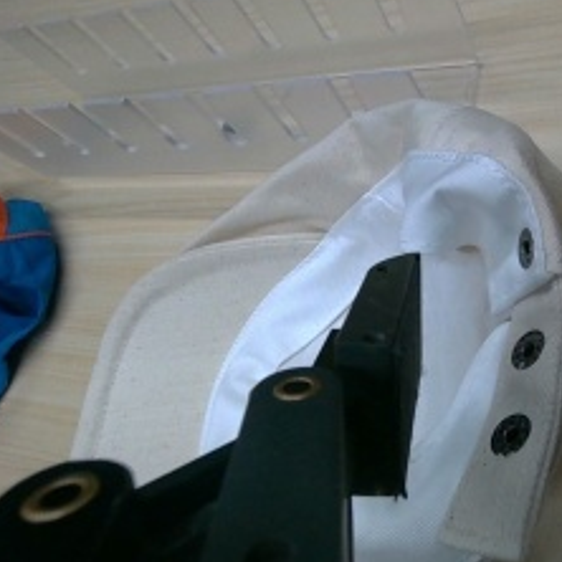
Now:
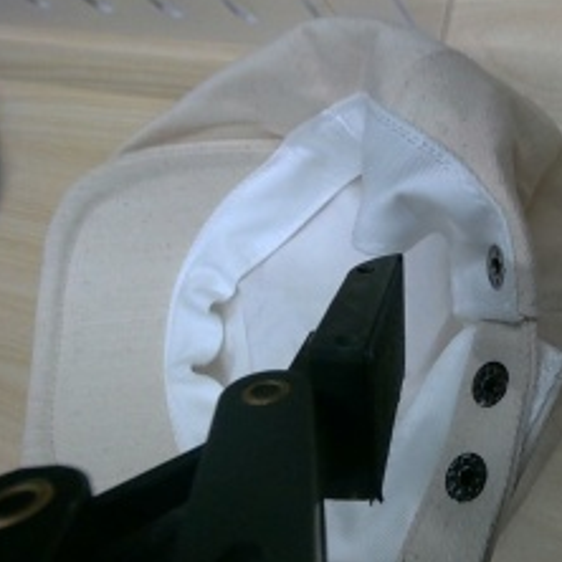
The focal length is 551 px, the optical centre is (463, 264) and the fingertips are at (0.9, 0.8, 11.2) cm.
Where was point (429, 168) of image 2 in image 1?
[462, 167]
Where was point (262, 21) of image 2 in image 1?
[312, 138]
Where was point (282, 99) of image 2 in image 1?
[329, 189]
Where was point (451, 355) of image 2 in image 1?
[486, 352]
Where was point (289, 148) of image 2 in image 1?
[332, 238]
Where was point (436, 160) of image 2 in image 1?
[468, 161]
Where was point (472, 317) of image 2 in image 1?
[507, 308]
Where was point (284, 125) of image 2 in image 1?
[330, 217]
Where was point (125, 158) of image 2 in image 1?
[186, 255]
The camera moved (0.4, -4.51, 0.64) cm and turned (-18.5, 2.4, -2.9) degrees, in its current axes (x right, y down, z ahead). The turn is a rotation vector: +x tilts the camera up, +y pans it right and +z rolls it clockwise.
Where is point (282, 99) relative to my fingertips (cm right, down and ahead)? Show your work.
Same point in image 1: (329, 189)
Lens distortion: small
With the camera's turn undone = (329, 189) rotated by (18.5, -2.4, 2.9) degrees = (298, -18)
Parallax in y = -18 - 99 = -117 px
Pixels from centre = -18 - 264 = -282 px
Depth = (focal length * move down - pixels from centre * move ahead) / parallax = (551 * (-4.51) - (-282) * 0.64) / (-117) = (-2485.01 - (-180.48)) / (-117) = -2304.53 / (-117) = 19.7 cm
Right of the camera = (x - centre x) * depth / focal length = (282 - 463) * 19.7 / 551 = -6.5 cm
Down from the camera = (y - centre y) * depth / focal length = (99 - 264) * 19.7 / 551 = -5.9 cm
From the fingertips = (right, down, depth) - fingertips = (-6.5, -5.9, 19.7) - (0.9, 0.8, 11.2) = (-7.4, -6.7, 8.5) cm
Between the fingers? no
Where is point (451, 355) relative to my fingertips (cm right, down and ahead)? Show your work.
Same point in image 1: (486, 352)
Lens distortion: small
With the camera's turn undone = (486, 352) rotated by (18.5, -2.4, 2.9) degrees = (463, 173)
Parallax in y = 173 - 355 = -182 px
Pixels from centre = 173 - 264 = -91 px
Depth = (focal length * move down - pixels from centre * move ahead) / parallax = (551 * (-4.51) - (-91) * 0.64) / (-182) = (-2485.01 - (-58.24)) / (-182) = -2426.77 / (-182) = 13.3 cm
Right of the camera = (x - centre x) * depth / focal length = (451 - 463) * 13.3 / 551 = -0.3 cm
Down from the camera = (y - centre y) * depth / focal length = (355 - 264) * 13.3 / 551 = 2.2 cm
From the fingertips = (right, down, depth) - fingertips = (-0.3, 2.2, 13.3) - (0.9, 0.8, 11.2) = (-1.2, 1.4, 2.1) cm
Between the fingers? no
